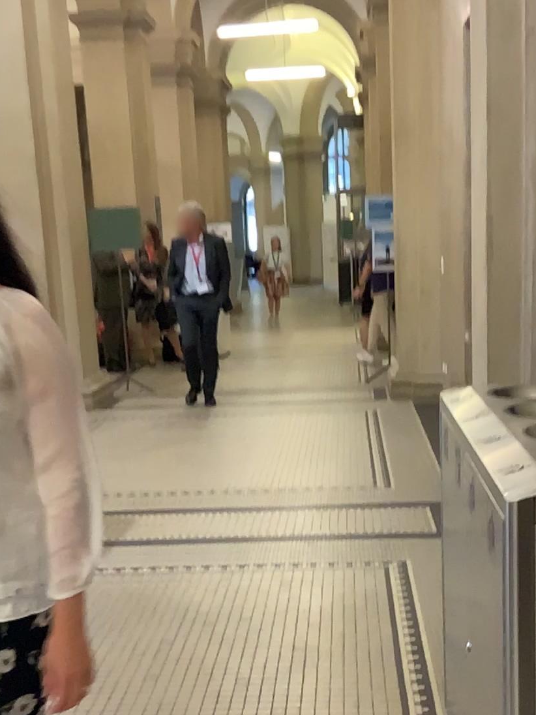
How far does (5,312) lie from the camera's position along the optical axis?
1.70m

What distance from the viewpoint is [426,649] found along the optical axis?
139 inches

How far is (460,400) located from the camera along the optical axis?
278 cm

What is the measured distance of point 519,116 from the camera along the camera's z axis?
4691mm

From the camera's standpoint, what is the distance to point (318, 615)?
12.8 feet

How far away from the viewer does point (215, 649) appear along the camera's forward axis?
144 inches

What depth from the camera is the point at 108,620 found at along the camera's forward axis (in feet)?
13.2

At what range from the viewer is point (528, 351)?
15.7 ft

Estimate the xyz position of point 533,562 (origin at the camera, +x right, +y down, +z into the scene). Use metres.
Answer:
(0.42, 0.32, 1.60)

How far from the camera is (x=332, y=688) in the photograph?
10.7 feet
